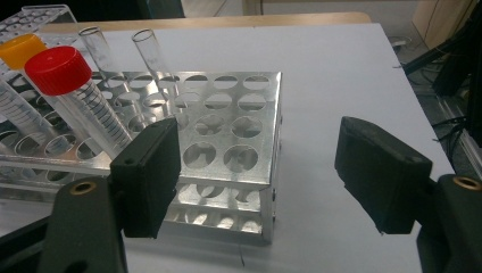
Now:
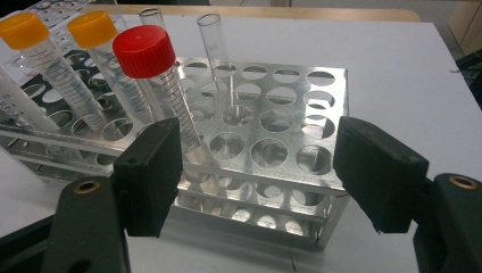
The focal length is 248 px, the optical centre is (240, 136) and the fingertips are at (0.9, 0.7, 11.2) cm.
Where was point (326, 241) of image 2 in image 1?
[271, 235]
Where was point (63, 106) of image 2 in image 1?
[8, 127]
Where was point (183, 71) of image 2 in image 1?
[128, 84]
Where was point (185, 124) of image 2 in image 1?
[116, 134]
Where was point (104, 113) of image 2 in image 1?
[53, 130]
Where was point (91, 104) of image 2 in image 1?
[37, 122]
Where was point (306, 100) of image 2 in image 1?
[240, 104]
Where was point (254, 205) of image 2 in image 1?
[208, 207]
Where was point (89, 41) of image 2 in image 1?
[17, 63]
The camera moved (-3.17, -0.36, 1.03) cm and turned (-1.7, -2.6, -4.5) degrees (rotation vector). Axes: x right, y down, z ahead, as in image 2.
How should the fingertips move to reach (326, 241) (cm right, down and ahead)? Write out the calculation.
Match in image 1: (271, 235)
Lens distortion: small
Without the rotation = (271, 235) rotated by (1.7, 2.6, 4.5) degrees = (275, 230)
Parallax in x = 275 - 326 = -51 px
Pixels from centre = 275 - 240 = 35 px
Depth = (focal length * move right - pixels from centre * move ahead) / parallax = (248 * (-3.17) - 35 * 1.03) / (-51) = (-786.16 - 36.05) / (-51) = -822.21 / (-51) = 16.1 cm
Right of the camera = (x - centre x) * depth / focal length = (326 - 240) * 16.1 / 248 = 5.6 cm
Down from the camera = (y - centre y) * depth / focal length = (241 - 136) * 16.1 / 248 = 6.8 cm
From the fingertips = (right, down, depth) - fingertips = (5.6, 6.8, 16.1) - (0.9, 0.7, 11.2) = (4.7, 6.1, 4.9) cm
Between the fingers? no
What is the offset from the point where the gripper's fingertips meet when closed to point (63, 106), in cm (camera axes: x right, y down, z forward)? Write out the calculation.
Match in image 1: (8, 127)
Lens distortion: small
Without the rotation = (8, 127) rotated by (1.7, 2.6, 4.5) degrees = (29, 103)
Parallax in x = 29 - 63 = -34 px
Pixels from centre = 29 - 240 = -211 px
Depth = (focal length * move right - pixels from centre * move ahead) / parallax = (248 * (-3.17) - (-211) * 1.03) / (-34) = (-786.16 - (-217.33)) / (-34) = -568.83 / (-34) = 16.7 cm
Right of the camera ~ -12.1 cm
Down from the camera ~ -2.0 cm
From the fingertips = (right, down, depth) - fingertips = (-12.1, -2.0, 16.7) - (0.9, 0.7, 11.2) = (-13.0, -2.7, 5.5) cm
Between the fingers? no
